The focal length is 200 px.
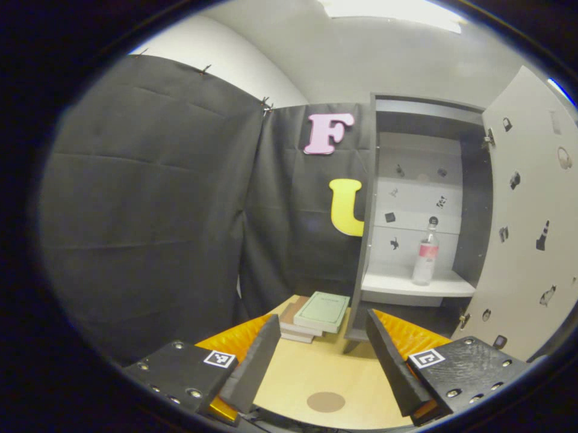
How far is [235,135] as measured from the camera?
2.999 feet

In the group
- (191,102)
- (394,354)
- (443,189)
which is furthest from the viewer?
(191,102)

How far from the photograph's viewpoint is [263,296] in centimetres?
85.3

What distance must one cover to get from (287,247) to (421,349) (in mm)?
780

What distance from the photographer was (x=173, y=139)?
73.1 centimetres

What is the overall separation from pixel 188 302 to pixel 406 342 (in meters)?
1.055

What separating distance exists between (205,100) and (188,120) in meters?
0.172

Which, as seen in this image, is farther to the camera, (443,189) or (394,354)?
(443,189)

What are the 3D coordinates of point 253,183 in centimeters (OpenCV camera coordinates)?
(-17.4, -17.6, 89.9)

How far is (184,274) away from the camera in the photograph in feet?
2.707

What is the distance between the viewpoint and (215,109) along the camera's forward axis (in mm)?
859

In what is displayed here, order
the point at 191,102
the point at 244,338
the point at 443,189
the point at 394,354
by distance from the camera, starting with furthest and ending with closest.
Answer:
the point at 191,102 → the point at 443,189 → the point at 244,338 → the point at 394,354

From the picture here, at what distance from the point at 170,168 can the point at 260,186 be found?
455mm

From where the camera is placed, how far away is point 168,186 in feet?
2.495

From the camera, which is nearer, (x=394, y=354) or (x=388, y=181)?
(x=394, y=354)

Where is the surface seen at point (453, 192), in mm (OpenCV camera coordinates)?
(548, -97, 470)

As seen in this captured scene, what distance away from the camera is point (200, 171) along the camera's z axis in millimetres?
871

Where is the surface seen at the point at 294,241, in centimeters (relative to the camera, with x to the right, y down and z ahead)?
(2.3, 12.2, 82.5)

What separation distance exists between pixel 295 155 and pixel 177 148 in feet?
1.898

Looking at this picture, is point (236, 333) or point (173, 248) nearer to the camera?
point (236, 333)

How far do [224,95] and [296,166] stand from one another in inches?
27.59

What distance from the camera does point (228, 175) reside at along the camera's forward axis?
0.910 m

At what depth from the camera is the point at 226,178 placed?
905mm
